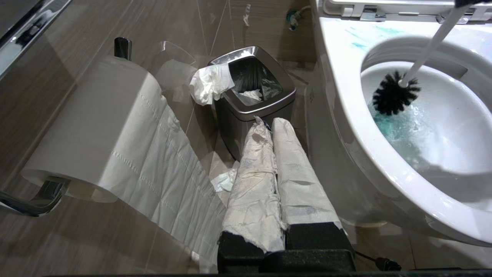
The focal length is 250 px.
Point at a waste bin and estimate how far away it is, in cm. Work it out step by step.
Pixel: (258, 75)
Opposite edges: (216, 116), (285, 71)
Size in pixels = √((285 - 216)² + (116 - 71)²) = 82 px
True size ≈ 22.0 cm
Distance from the camera = focal length × true size / size in pixels = 250 × 22.0 / 82 = 67.1 cm
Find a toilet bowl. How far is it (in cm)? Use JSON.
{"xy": [402, 166], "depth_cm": 36.4}
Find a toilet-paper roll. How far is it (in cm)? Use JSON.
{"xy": [115, 146], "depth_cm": 17.7}
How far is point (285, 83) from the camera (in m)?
0.634
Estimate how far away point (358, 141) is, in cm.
39.3
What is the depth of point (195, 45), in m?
0.592
